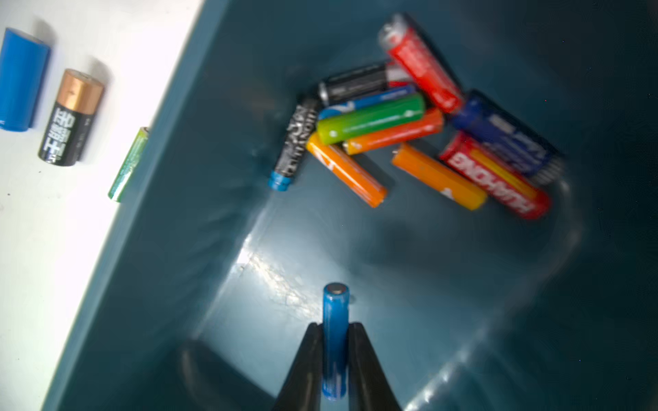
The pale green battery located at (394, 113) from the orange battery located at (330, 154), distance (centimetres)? Best guess: 3.2 cm.
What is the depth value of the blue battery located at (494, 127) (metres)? About 0.095 m from the camera.
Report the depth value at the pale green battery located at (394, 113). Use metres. Close to 0.095 m.
